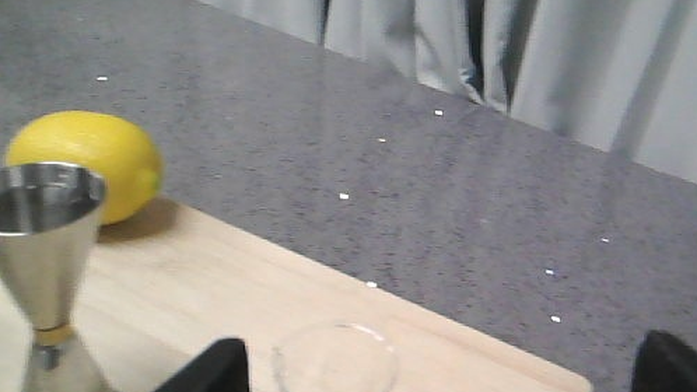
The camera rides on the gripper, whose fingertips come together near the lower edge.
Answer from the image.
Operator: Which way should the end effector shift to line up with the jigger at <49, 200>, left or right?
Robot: left
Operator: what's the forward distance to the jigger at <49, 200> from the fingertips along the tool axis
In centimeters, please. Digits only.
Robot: 14.4
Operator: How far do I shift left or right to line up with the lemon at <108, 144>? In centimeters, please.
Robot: left 18.5
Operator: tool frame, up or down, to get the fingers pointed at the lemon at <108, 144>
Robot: down
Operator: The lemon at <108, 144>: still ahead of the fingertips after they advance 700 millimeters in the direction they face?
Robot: no
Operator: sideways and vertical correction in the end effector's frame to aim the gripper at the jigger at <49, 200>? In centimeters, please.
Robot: left 14.8, then down 2.1
